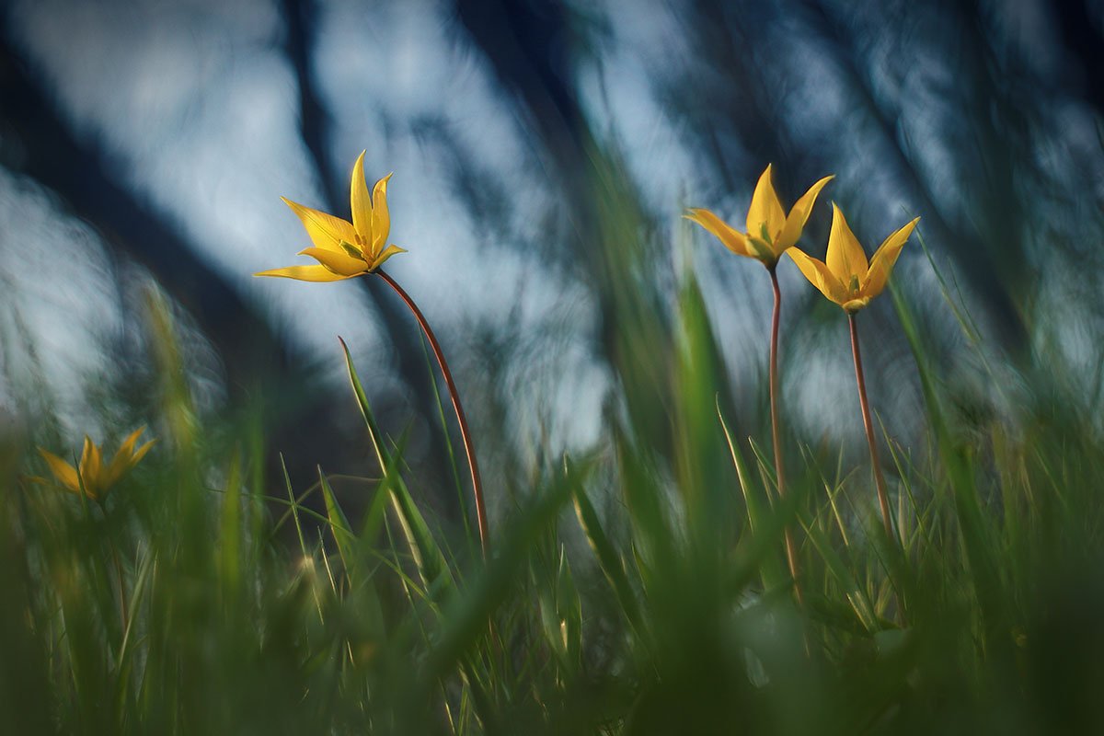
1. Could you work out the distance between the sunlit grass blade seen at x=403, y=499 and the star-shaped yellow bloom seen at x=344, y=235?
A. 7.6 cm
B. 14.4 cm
B
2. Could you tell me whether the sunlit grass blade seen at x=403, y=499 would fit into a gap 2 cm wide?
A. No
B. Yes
B
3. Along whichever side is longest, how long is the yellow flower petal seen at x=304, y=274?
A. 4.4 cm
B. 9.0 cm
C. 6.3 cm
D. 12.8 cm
A
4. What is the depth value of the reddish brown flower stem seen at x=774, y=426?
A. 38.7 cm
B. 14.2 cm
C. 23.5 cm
A
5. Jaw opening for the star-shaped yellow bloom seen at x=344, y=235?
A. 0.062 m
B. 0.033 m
A
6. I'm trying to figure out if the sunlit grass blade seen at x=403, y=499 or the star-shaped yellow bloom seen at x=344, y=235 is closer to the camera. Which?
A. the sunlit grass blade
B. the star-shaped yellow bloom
A
